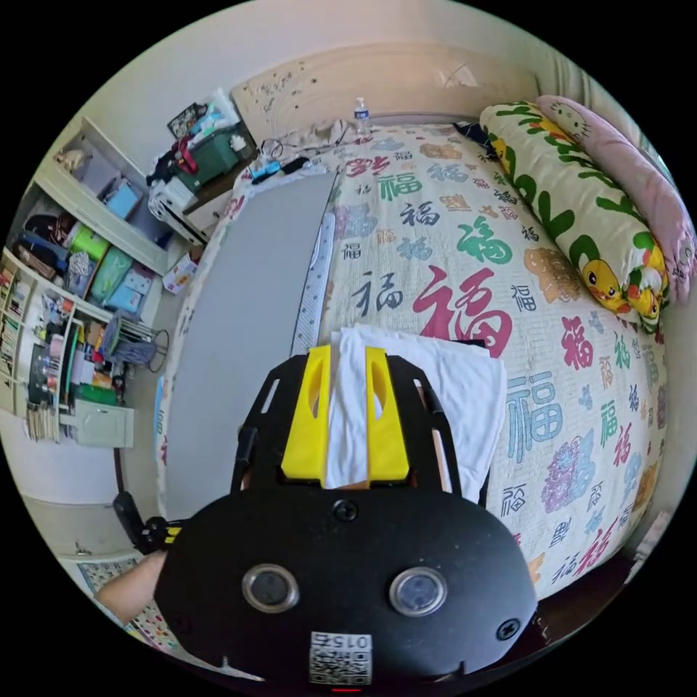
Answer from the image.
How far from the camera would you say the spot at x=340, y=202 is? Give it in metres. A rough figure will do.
0.74 m.
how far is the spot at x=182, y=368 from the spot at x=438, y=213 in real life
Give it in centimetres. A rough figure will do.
117 cm.
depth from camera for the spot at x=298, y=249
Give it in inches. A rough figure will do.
27 in.
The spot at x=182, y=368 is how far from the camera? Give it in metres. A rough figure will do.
0.68 m.
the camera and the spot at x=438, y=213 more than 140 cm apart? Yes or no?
No.
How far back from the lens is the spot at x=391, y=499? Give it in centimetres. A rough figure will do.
5 cm.
